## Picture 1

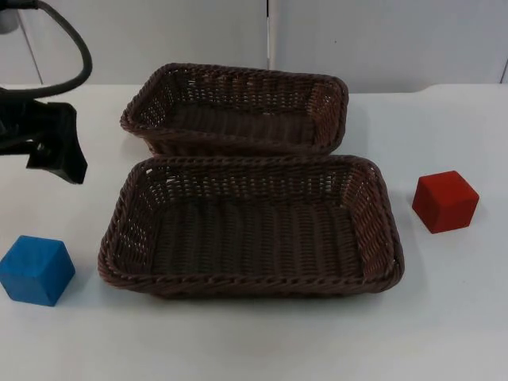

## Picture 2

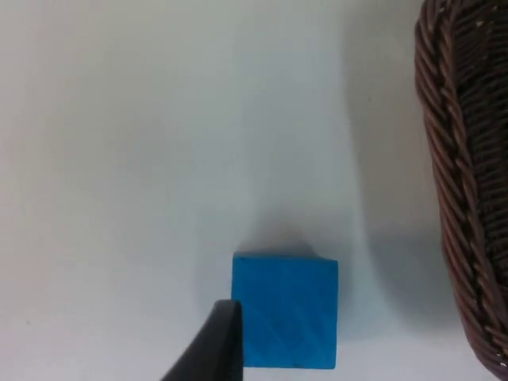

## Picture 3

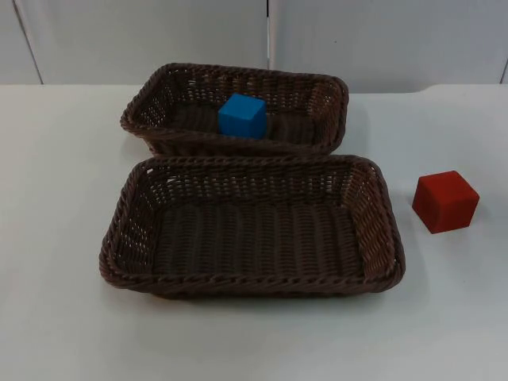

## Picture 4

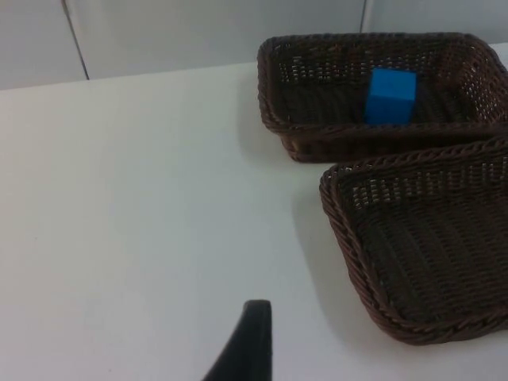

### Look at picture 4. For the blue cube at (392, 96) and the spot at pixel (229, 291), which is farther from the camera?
The blue cube at (392, 96) is deeper.

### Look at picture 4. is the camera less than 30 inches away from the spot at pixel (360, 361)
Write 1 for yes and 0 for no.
1

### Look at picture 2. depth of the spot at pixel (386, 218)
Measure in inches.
Roughly 10.9 inches.

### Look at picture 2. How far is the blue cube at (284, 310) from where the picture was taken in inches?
Approximately 8.7 inches.

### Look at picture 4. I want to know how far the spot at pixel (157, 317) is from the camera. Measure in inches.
I'd estimate 17.5 inches.

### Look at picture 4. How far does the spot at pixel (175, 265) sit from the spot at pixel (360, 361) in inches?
Estimated: 7.7 inches.

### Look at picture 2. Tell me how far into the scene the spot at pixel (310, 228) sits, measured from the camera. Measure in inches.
I'd estimate 10.8 inches.

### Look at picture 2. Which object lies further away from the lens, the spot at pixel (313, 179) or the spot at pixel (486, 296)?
The spot at pixel (313, 179) is more distant.

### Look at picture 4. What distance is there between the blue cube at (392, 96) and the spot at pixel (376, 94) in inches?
Estimated: 0.7 inches.

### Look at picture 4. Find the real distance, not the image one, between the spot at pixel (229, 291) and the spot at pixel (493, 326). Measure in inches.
approx 8.8 inches

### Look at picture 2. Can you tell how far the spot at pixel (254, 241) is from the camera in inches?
Around 10.7 inches.

